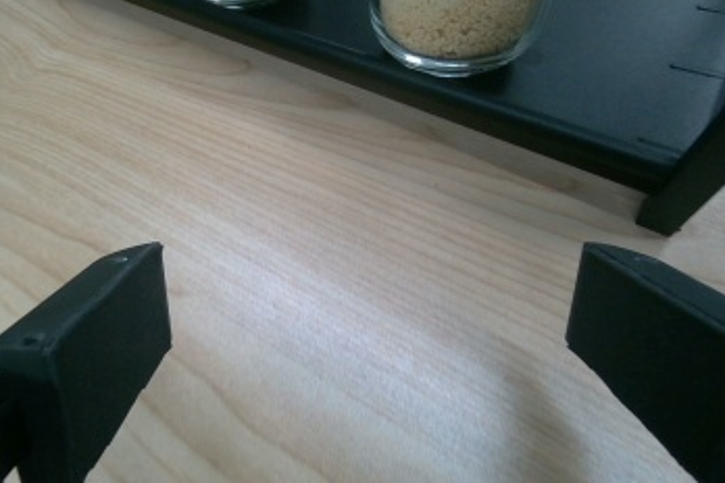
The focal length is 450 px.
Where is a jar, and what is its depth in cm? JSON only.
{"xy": [455, 30], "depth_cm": 13.9}
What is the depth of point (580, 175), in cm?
14.7
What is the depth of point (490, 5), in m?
0.131
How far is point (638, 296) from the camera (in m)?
0.076
